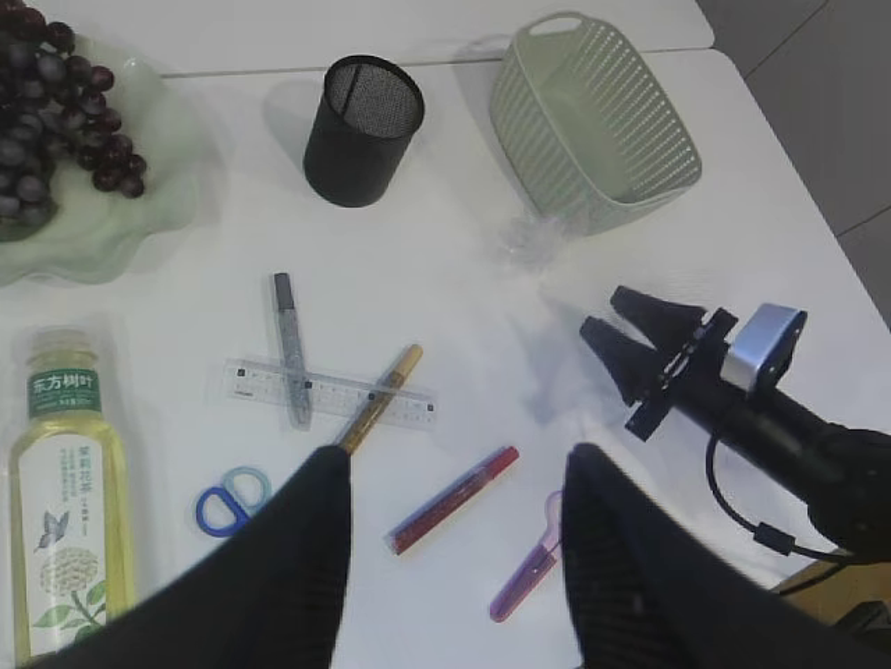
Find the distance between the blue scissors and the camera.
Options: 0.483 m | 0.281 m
0.483 m
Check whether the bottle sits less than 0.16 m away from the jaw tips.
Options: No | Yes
No
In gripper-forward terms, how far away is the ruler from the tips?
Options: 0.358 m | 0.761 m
0.358 m
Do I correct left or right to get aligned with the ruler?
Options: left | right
left
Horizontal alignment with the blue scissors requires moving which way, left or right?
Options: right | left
left
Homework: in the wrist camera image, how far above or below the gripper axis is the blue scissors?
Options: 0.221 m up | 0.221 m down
0.221 m down
